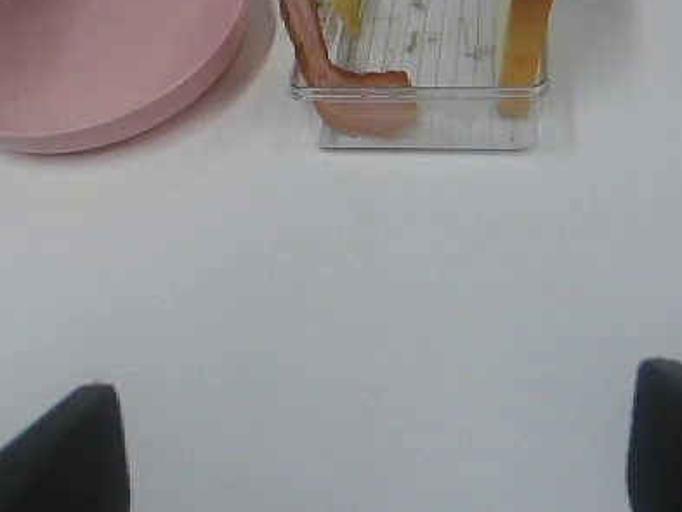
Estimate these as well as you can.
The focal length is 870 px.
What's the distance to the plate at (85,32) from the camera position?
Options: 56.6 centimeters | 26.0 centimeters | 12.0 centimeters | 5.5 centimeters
56.6 centimeters
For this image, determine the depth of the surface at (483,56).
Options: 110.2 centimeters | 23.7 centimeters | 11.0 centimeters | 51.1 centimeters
51.1 centimeters
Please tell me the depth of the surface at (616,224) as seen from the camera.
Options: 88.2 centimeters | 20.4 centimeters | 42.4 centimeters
42.4 centimeters
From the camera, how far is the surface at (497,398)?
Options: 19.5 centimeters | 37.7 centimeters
37.7 centimeters
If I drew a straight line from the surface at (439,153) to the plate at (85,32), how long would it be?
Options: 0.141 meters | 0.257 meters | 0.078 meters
0.257 meters
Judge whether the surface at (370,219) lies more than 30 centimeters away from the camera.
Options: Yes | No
Yes
